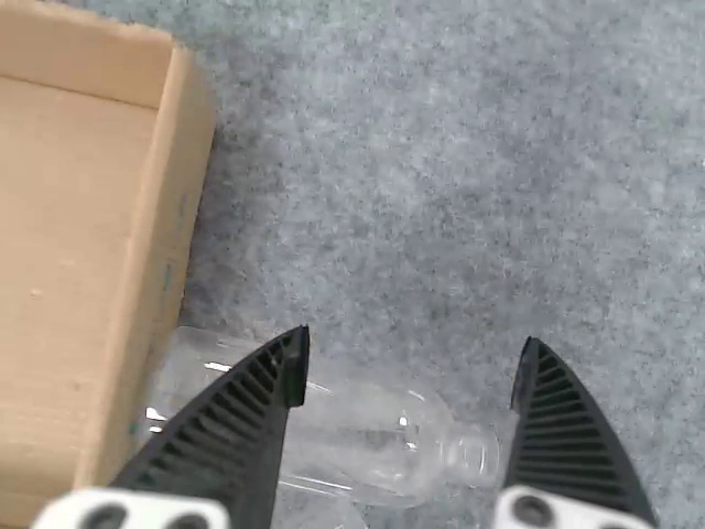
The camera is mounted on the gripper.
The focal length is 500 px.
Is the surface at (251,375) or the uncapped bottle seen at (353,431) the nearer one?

surface at (251,375)

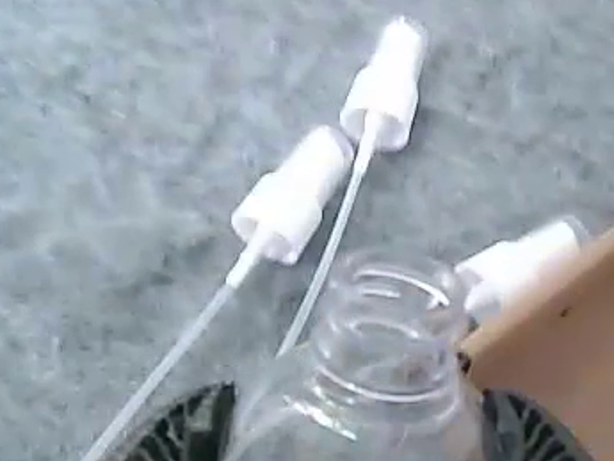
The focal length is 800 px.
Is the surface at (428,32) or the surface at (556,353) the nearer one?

surface at (556,353)

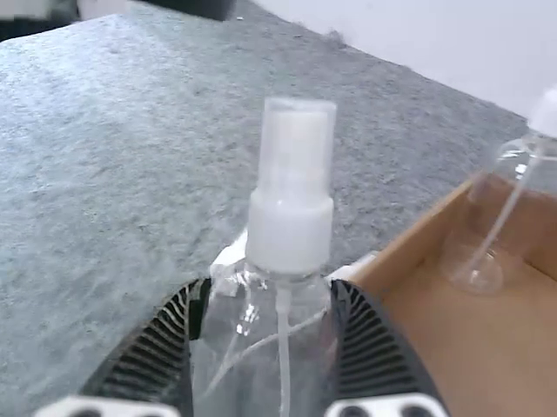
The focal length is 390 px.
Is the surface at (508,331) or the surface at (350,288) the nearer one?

surface at (350,288)

